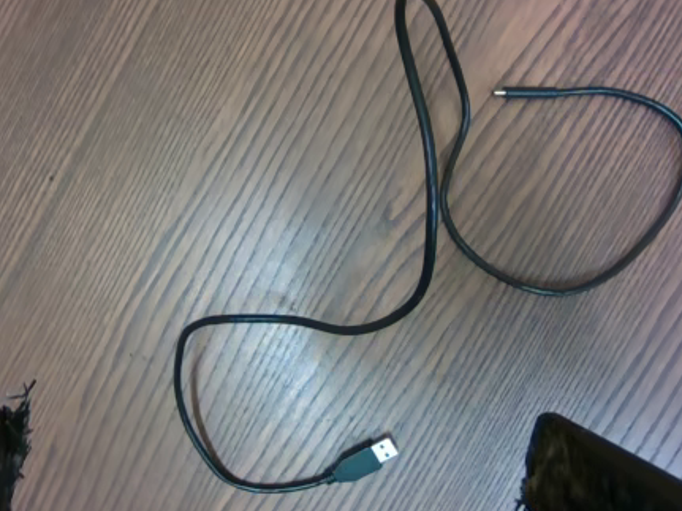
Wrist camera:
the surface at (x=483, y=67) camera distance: 0.323 m
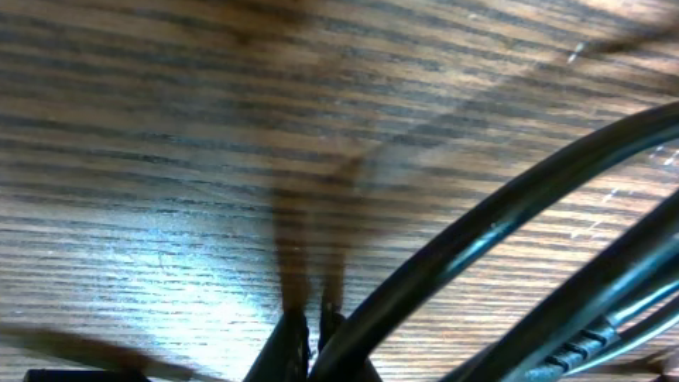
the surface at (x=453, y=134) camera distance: 0.070 m
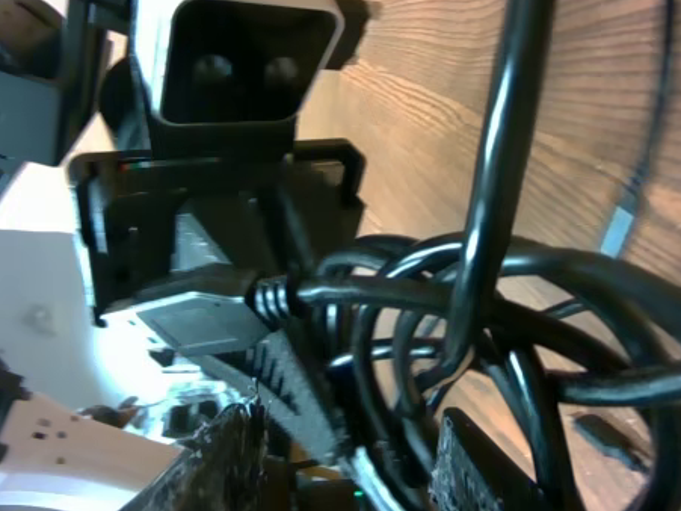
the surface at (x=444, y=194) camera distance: 0.402 m
